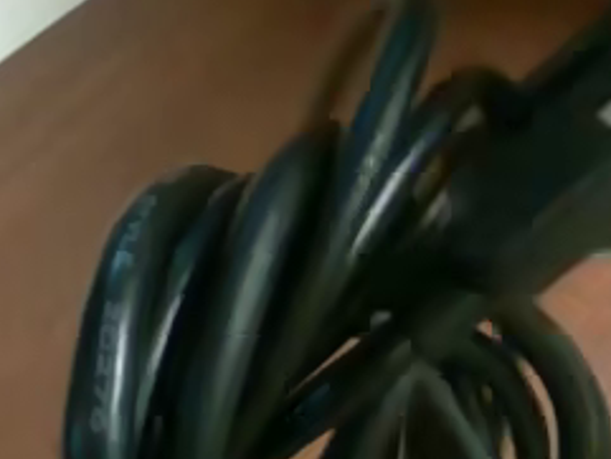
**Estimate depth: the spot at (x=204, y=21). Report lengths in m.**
0.774 m

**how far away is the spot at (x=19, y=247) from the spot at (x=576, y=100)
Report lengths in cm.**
49.8 cm

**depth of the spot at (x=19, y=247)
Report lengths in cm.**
57.0 cm

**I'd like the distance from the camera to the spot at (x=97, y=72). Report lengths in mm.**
715 mm

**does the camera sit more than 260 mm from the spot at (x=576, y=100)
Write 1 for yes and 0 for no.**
0

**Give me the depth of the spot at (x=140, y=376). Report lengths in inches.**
3.3 in

